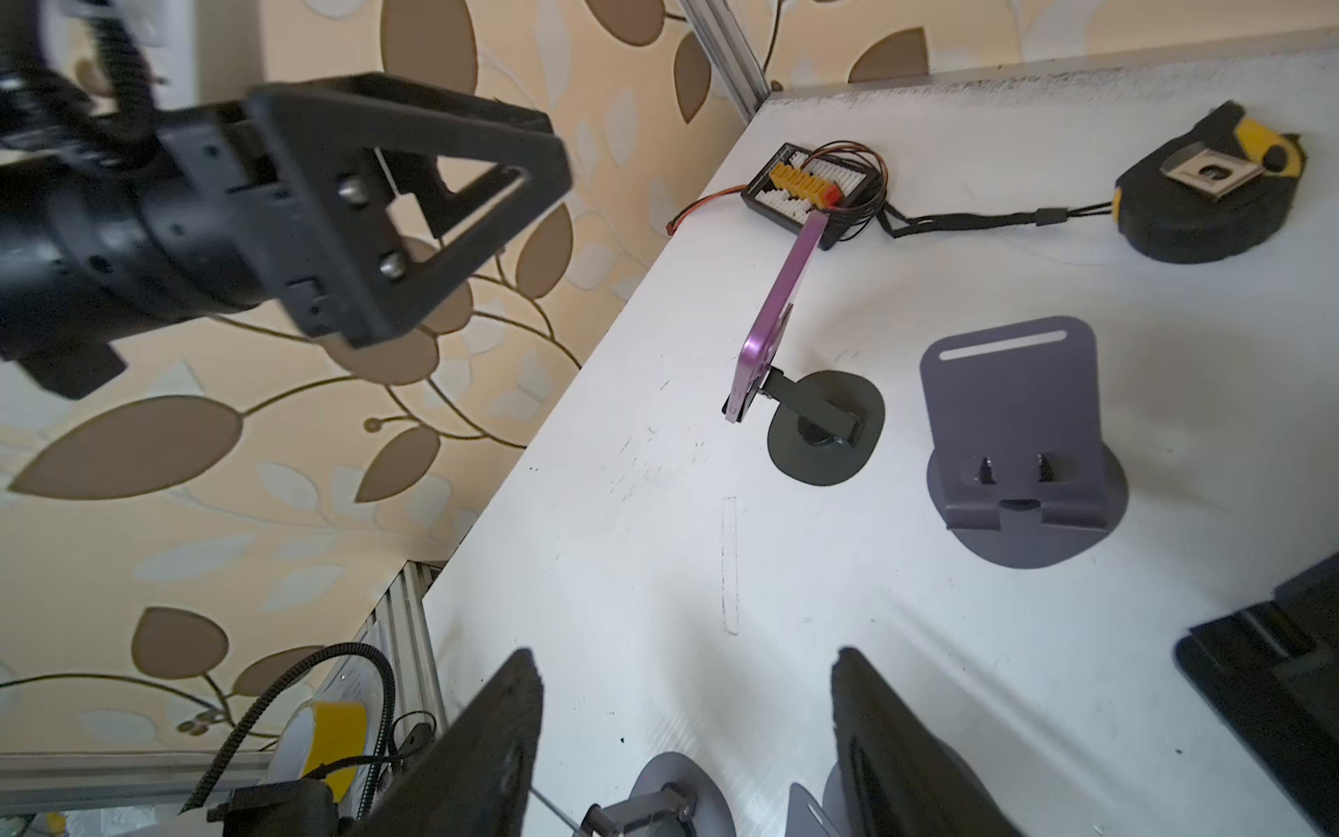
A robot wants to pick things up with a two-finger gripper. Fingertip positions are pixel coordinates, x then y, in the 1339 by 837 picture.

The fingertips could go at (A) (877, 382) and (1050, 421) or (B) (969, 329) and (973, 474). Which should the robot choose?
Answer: B

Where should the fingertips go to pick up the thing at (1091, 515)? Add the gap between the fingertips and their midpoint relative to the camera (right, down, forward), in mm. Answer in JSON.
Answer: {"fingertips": [[911, 399], [1130, 385]], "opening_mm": 75, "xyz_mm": [135, -5, 197]}

